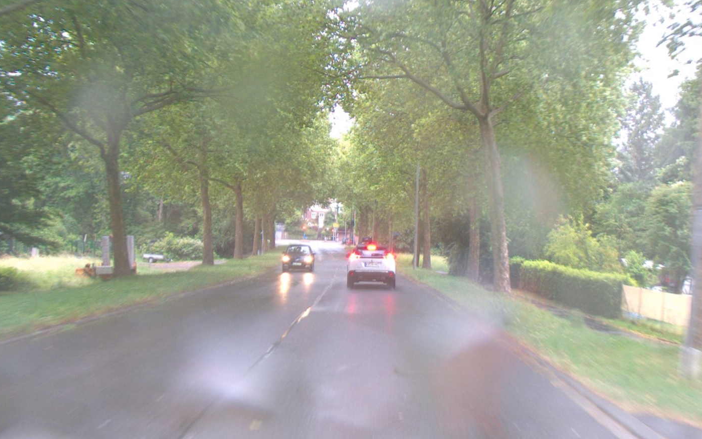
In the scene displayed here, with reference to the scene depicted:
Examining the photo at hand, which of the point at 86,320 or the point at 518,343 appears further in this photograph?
the point at 86,320

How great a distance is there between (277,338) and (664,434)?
7.34 m

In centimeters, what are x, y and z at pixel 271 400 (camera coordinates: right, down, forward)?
(-77, 166, 786)

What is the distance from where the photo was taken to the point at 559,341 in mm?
11670

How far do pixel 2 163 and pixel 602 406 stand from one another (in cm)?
3271

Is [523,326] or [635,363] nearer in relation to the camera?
[635,363]

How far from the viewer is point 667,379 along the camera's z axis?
8429 mm

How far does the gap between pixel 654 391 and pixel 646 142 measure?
70518 mm

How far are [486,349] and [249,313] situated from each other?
676cm

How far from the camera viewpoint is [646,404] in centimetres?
759

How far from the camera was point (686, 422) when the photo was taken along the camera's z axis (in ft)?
23.0

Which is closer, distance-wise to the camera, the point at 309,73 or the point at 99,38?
the point at 99,38

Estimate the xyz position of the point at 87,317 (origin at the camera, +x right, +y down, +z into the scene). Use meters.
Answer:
(-4.98, 1.77, 15.68)

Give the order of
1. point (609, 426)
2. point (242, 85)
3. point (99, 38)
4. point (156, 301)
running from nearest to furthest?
1. point (609, 426)
2. point (99, 38)
3. point (156, 301)
4. point (242, 85)

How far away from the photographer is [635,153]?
7324 centimetres

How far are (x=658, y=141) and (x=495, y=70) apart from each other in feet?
145

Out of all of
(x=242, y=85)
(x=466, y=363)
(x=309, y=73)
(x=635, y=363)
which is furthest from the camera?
(x=242, y=85)

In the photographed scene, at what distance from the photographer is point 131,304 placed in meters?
18.5

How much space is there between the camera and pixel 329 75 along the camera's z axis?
29383 millimetres

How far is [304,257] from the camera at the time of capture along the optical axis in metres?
46.9

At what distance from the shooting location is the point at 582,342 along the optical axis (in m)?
11.6

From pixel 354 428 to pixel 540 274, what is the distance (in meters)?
43.8

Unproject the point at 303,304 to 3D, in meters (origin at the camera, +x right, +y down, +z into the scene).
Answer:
(-1.15, 1.97, 19.81)
